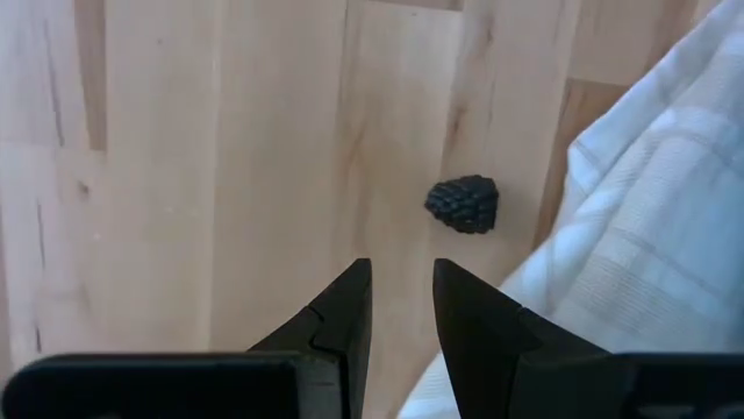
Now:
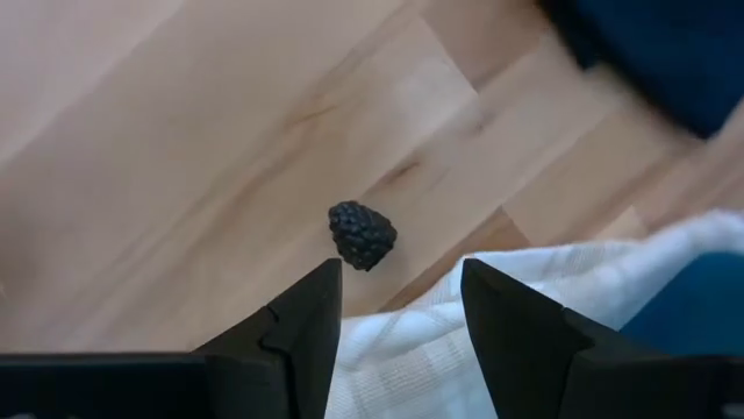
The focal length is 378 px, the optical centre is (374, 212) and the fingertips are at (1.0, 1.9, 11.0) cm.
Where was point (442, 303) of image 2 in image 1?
[582, 203]
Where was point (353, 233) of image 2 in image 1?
[457, 210]
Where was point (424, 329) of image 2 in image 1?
[583, 237]
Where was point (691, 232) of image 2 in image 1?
out of view
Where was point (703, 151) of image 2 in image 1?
out of view
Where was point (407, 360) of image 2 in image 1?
[589, 273]
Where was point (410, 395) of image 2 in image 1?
[615, 300]
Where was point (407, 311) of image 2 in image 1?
[557, 232]
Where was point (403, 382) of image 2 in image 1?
[600, 293]
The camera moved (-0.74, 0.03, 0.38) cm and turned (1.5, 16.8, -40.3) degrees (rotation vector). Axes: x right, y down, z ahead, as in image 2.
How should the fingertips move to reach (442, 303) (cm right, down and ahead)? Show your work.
Same point in image 1: (582, 203)
Lens distortion: small
With the camera's turn undone = (582, 203) rotated by (-1.5, -16.8, 40.3) degrees = (422, 301)
Parallax in x = 422 - 442 = -20 px
Pixels from centre = 422 - 374 = 48 px
Depth = (focal length * move right - pixels from centre * move ahead) / parallax = (378 * (-0.74) - 48 * 0.38) / (-20) = (-279.72 - 18.24) / (-20) = -297.96 / (-20) = 14.9 cm
Right of the camera = (x - centre x) * depth / focal length = (442 - 374) * 14.9 / 378 = 2.7 cm
Down from the camera = (y - centre y) * depth / focal length = (303 - 212) * 14.9 / 378 = 3.6 cm
From the fingertips = (right, down, depth) - fingertips = (2.7, 3.6, 14.9) - (1.0, 1.9, 11.0) = (1.7, 1.7, 3.9) cm
Would closing now pinch that exact spot? no
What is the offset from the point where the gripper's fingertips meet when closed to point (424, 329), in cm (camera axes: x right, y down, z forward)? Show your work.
Same point in image 1: (583, 237)
Lens distortion: small
With the camera's turn undone = (583, 237) rotated by (-1.5, -16.8, 40.3) degrees = (403, 326)
Parallax in x = 403 - 424 = -21 px
Pixels from centre = 403 - 374 = 29 px
Depth = (focal length * move right - pixels from centre * move ahead) / parallax = (378 * (-0.74) - 29 * 0.38) / (-21) = (-279.72 - 11.02) / (-21) = -290.74 / (-21) = 13.8 cm
Right of the camera = (x - centre x) * depth / focal length = (424 - 374) * 13.8 / 378 = 1.8 cm
Down from the camera = (y - centre y) * depth / focal length = (329 - 212) * 13.8 / 378 = 4.3 cm
From the fingertips = (right, down, depth) - fingertips = (1.8, 4.3, 13.8) - (1.0, 1.9, 11.0) = (0.8, 2.4, 2.8) cm
Would closing now pinch that exact spot? no
